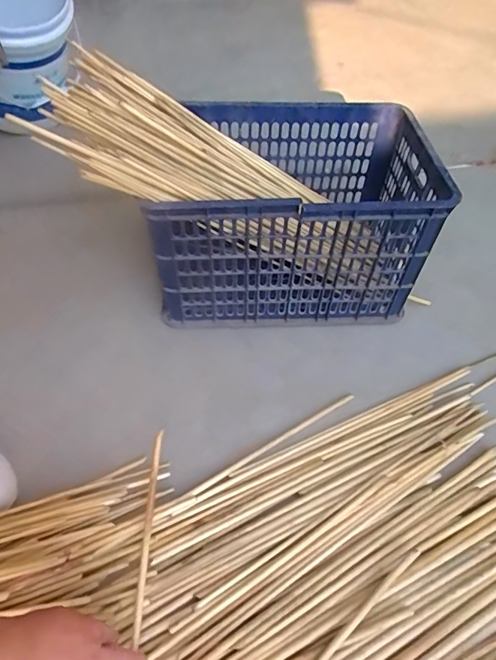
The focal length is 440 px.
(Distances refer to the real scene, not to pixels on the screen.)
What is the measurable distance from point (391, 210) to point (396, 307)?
250 mm

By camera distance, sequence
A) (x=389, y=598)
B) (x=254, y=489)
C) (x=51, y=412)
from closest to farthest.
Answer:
(x=389, y=598)
(x=254, y=489)
(x=51, y=412)

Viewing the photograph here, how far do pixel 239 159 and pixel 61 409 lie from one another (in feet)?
1.909

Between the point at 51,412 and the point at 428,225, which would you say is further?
the point at 51,412

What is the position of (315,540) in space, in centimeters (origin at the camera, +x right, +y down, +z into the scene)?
(9.2, 28.5, 58.3)

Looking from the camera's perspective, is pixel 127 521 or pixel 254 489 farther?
pixel 254 489

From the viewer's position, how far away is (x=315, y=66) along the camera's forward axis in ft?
5.473

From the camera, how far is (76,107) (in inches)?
24.65

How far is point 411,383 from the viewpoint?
79.0 centimetres

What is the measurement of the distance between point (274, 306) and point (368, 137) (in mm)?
398

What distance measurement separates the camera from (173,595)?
53.6 cm

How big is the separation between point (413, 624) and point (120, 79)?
2.984ft

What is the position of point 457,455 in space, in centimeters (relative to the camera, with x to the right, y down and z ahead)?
(32.7, 19.6, 67.0)

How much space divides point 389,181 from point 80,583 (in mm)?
885

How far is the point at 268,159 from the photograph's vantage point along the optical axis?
0.925 m

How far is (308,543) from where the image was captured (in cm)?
58.0

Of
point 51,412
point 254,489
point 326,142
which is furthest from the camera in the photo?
point 326,142

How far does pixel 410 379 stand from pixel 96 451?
23.34 inches

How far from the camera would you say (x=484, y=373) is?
0.789 metres

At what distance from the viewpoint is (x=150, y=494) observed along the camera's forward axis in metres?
0.601

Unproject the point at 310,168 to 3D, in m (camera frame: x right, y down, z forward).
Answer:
(0.135, -0.348, 0.944)

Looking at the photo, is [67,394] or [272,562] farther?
[67,394]

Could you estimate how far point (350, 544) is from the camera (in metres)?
0.583
